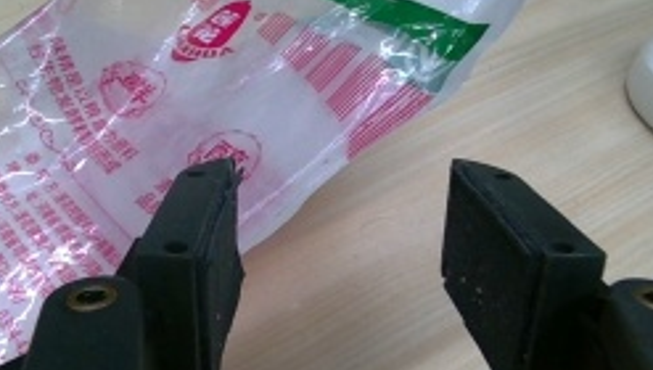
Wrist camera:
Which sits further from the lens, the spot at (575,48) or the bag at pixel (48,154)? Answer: The spot at (575,48).
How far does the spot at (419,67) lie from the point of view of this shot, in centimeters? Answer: The spot at (419,67) sits about 14.9 centimeters away.
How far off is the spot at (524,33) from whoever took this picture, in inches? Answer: Somewhere near 11.2 inches.
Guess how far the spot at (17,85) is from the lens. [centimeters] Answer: Depth: 14.9 centimeters.
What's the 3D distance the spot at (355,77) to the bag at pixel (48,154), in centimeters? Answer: About 8.3 centimeters, straight-line.
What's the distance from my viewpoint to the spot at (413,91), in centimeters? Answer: About 14.6 centimeters from the camera.
